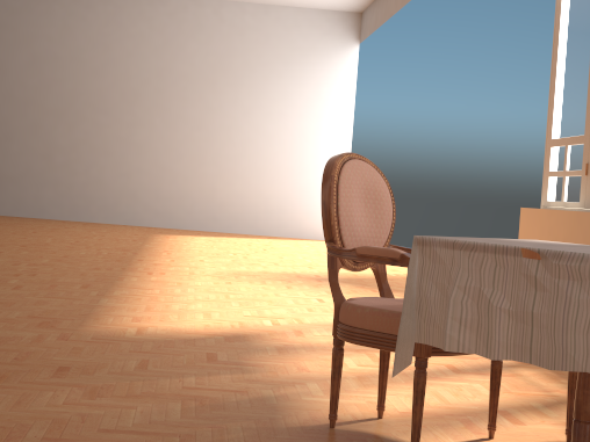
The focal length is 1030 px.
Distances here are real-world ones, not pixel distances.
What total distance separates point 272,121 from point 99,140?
2.98 metres

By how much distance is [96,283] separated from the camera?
7500mm

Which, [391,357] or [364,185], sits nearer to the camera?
[364,185]

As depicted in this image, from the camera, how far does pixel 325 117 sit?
58.4 ft

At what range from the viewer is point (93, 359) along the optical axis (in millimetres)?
4395

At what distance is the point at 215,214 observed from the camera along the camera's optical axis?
58.0 feet

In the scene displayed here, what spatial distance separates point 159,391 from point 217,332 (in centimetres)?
168

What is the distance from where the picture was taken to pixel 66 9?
17.3m

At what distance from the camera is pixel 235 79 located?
17.6 m

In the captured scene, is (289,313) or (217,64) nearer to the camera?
(289,313)

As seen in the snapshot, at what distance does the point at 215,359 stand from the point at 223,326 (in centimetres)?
111

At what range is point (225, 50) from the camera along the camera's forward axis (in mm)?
17607

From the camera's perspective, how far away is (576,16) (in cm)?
724

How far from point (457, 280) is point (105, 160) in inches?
594

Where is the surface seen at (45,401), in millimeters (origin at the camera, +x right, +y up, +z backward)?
(-844, -612, -3496)

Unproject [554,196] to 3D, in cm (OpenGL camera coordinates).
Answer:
(186, 18, -745)

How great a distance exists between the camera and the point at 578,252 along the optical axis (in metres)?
2.69

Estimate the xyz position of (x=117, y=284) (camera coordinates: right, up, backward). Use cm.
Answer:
(-130, -47, -754)

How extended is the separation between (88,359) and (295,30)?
1391 centimetres

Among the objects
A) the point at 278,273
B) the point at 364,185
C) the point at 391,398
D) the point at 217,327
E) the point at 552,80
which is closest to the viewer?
the point at 364,185

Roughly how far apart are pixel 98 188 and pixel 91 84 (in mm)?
1789

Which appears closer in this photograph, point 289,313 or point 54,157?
point 289,313

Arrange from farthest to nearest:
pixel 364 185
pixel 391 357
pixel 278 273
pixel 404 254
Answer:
pixel 278 273 → pixel 391 357 → pixel 364 185 → pixel 404 254
